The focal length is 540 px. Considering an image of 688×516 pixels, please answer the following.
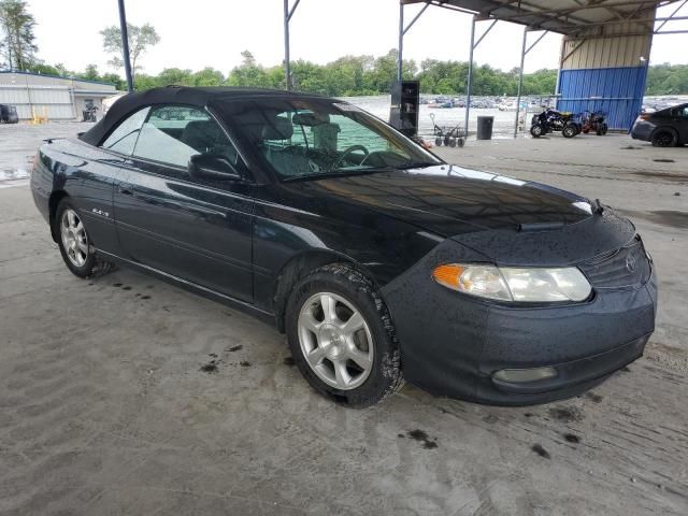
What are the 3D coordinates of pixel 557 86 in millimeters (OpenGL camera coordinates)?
(10057, 8081, -25531)

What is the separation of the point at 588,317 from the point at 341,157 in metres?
1.64

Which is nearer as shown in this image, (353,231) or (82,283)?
(353,231)

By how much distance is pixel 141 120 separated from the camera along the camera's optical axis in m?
3.50

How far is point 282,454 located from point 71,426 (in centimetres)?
96

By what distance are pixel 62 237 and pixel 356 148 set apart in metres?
2.53

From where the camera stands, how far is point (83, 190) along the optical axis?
375cm

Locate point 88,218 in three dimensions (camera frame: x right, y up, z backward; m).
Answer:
(-1.78, 0.27, -3.77)

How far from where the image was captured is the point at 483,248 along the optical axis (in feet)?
6.77

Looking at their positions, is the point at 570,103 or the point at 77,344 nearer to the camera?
the point at 77,344

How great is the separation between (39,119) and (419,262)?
43.5 m

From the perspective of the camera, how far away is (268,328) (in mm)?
3393

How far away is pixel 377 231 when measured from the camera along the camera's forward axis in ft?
7.40

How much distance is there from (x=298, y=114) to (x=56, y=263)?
279cm

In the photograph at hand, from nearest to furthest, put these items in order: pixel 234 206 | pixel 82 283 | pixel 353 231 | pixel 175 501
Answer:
pixel 175 501 < pixel 353 231 < pixel 234 206 < pixel 82 283

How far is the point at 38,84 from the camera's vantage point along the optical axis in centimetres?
4531

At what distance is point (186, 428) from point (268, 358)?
713 mm

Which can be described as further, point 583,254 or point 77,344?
point 77,344

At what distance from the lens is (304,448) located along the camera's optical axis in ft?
7.34

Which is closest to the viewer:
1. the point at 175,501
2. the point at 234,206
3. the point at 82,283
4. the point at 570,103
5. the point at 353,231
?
the point at 175,501

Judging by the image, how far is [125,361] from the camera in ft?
9.70

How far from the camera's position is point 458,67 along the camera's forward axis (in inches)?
2108

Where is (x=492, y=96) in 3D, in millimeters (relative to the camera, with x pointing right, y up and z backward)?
(18054, 19618, -65688)
